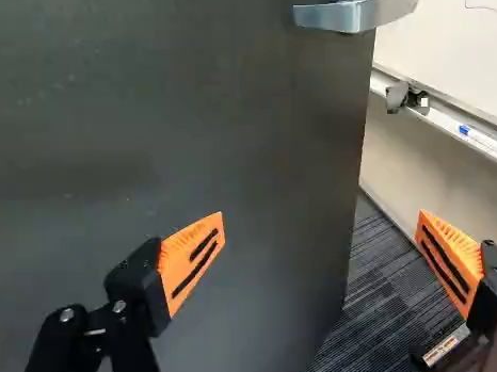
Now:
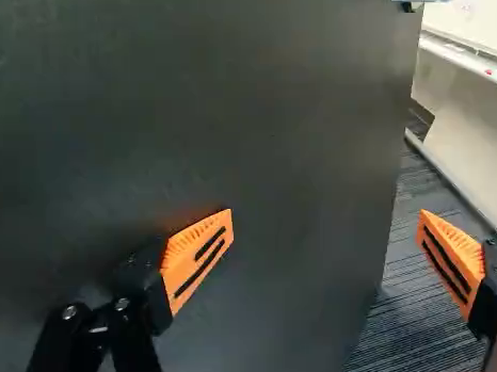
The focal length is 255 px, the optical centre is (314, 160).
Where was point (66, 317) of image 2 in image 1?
on the gripper
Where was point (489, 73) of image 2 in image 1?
hidden
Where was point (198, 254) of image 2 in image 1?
on the gripper
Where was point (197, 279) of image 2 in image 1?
on the gripper
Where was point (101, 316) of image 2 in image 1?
on the gripper
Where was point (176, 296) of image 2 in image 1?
on the gripper
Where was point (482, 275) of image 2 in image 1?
on the gripper
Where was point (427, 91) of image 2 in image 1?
hidden
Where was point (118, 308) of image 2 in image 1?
on the gripper
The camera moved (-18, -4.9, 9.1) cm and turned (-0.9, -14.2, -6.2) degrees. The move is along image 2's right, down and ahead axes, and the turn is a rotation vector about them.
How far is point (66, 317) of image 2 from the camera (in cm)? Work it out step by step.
Same point in image 1: it moves with the camera, so can't triangulate
Depth ≈ 9.9 cm
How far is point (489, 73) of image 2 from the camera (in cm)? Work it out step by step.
Same point in image 1: hidden, so can't triangulate
Depth ≈ 85.4 cm
